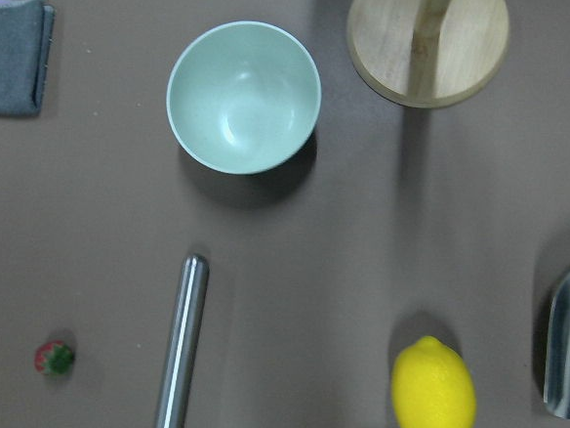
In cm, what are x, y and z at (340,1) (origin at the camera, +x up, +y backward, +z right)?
(20.9, -44.5, 5.4)

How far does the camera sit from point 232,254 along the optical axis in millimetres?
429

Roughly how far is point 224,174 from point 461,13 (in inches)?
10.50

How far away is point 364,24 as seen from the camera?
425mm

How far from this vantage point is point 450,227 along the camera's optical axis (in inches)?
16.02

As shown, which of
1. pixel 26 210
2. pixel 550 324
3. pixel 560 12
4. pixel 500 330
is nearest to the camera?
pixel 550 324

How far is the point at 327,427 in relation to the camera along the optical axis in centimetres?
40.0

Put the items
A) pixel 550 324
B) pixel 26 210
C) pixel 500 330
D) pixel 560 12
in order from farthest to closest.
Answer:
pixel 26 210, pixel 560 12, pixel 500 330, pixel 550 324

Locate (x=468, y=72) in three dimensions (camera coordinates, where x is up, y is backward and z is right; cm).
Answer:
(12.9, -40.9, 16.7)

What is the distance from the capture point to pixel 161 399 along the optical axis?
0.40m

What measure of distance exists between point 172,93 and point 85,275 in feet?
0.65

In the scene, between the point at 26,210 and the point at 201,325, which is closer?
the point at 201,325

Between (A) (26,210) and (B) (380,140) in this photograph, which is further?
(A) (26,210)

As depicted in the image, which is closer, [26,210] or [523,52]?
[523,52]

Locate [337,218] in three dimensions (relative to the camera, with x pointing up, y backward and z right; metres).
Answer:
(-0.004, -0.420, 0.049)

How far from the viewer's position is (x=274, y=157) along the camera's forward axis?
16.34 inches

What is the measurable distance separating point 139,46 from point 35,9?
12.1 centimetres

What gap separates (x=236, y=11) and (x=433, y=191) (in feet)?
0.87

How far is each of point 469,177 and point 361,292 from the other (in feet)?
0.47

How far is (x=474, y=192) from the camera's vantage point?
0.41 metres

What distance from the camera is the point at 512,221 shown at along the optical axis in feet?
1.31

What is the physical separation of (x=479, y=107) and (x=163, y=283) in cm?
34.0

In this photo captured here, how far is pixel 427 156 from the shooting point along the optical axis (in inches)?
16.41
